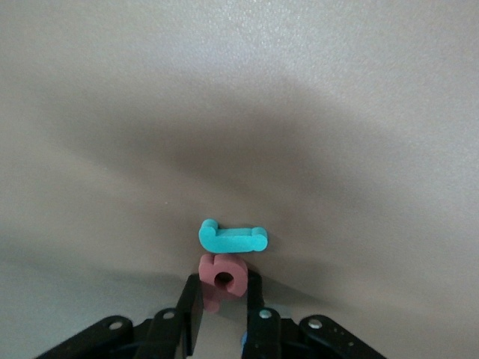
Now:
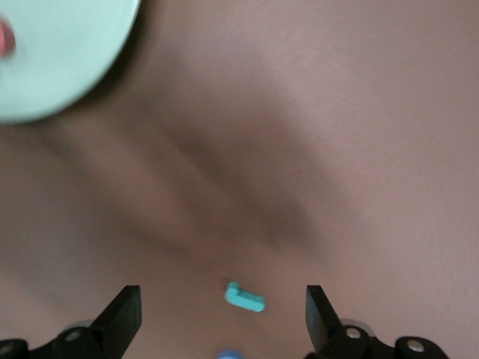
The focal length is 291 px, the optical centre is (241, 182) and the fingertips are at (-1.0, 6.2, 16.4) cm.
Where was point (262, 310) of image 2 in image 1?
[265, 248]
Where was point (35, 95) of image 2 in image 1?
out of view
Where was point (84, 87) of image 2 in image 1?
out of view
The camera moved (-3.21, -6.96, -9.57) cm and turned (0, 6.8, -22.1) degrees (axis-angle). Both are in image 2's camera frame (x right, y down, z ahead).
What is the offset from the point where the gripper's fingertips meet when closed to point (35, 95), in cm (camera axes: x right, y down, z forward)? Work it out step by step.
In image 1: out of view, so can't triangulate
Depth ~ 18.2 cm
Right of the camera ~ -13.1 cm
Down from the camera ~ -5.5 cm
Offset = (right, down, depth) - fingertips = (-13.1, -5.5, 18.2) - (-1.0, 6.2, 16.4) = (-12.1, -11.7, 1.8) cm
Between the fingers? no
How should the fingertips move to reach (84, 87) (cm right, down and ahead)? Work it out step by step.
In image 1: out of view, so can't triangulate
Depth ~ 16.7 cm
Right of the camera = (x - centre x) * depth / focal length = (84 - 241) * 16.7 / 291 = -9.0 cm
Down from the camera = (y - centre y) * depth / focal length = (87 - 182) * 16.7 / 291 = -5.5 cm
Offset = (right, down, depth) - fingertips = (-9.0, -5.5, 16.7) - (-1.0, 6.2, 16.4) = (-8.0, -11.7, 0.3) cm
Between the fingers? no
